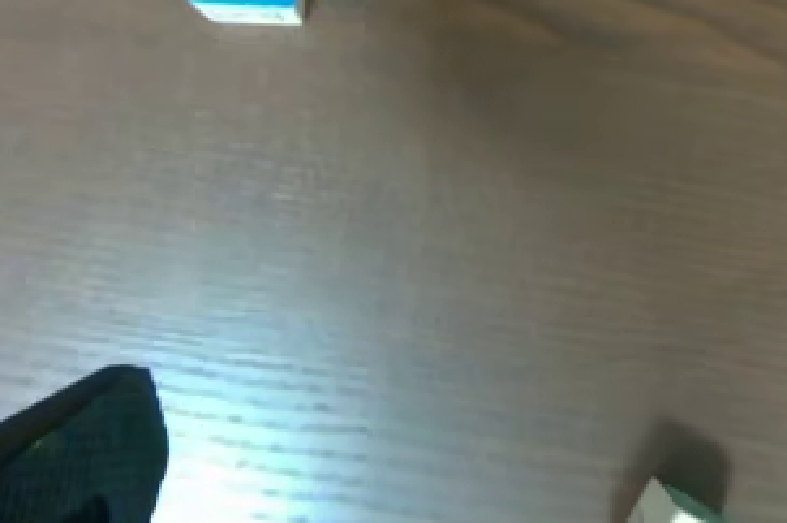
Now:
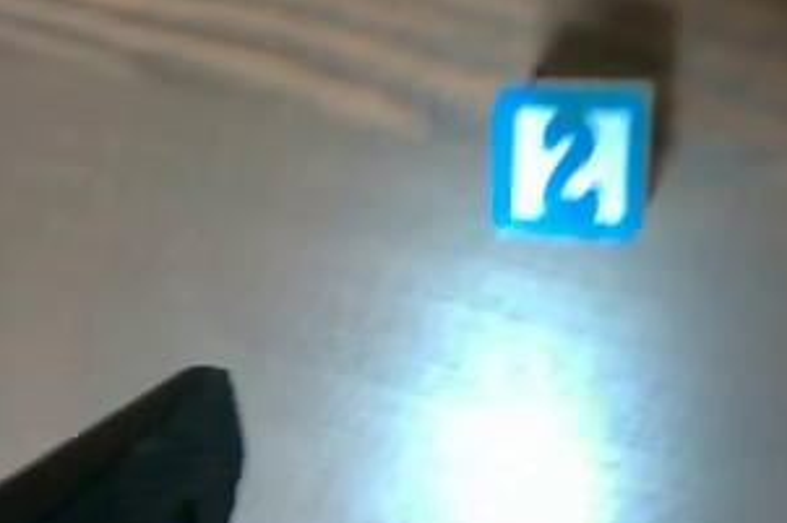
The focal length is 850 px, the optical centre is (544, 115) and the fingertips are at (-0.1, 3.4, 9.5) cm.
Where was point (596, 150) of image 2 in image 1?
out of view
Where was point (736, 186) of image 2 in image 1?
[371, 4]
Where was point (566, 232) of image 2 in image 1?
[243, 2]
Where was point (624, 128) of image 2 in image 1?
out of view
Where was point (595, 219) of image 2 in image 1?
out of view
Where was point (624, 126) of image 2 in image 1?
out of view
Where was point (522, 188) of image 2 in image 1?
out of view
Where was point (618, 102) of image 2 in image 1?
out of view
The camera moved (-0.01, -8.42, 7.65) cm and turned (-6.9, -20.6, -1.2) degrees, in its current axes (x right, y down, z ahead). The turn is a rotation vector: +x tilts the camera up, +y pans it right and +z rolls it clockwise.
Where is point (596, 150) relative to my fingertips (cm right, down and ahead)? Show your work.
In image 1: out of view, so can't triangulate
Depth by eye ≈ 16.3 cm
Right of the camera = (x - centre x) × depth / focal length = (596 - 544) × 16.3 / 850 = 1.0 cm
Down from the camera = (y - centre y) × depth / focal length = (150 - 115) × 16.3 / 850 = 0.7 cm
Offset = (right, down, depth) - fingertips = (1.0, 0.7, 16.3) - (-0.1, 3.4, 9.5) = (1.1, -2.7, 6.8) cm
If I closed now, would that point be between the fingertips? no
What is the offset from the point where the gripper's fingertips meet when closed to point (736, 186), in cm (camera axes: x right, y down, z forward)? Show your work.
In image 1: (371, 4)
Lens distortion: small
With the camera's turn undone = (371, 4) rotated by (6.9, 20.6, 1.2) degrees = (684, -103)
Shift in y = -103 - 186 = -289 px
Pixels from centre = -103 - 115 = -218 px
Depth = (focal length × move down - pixels from centre × move ahead) / shift = (850 × (-8.42) - (-218) × 7.65) / (-289) = (-7157 - (-1667.7)) / (-289) = -5489.3 / (-289) = 19.0 cm
Right of the camera = (x - centre x) × depth / focal length = (736 - 544) × 19.0 / 850 = 4.3 cm
Down from the camera = (y - centre y) × depth / focal length = (186 - 115) × 19.0 / 850 = 1.6 cm
Offset = (right, down, depth) - fingertips = (4.3, 1.6, 19.0) - (-0.1, 3.4, 9.5) = (4.4, -1.8, 9.5) cm
If I closed now, would that point be between the fingertips? no
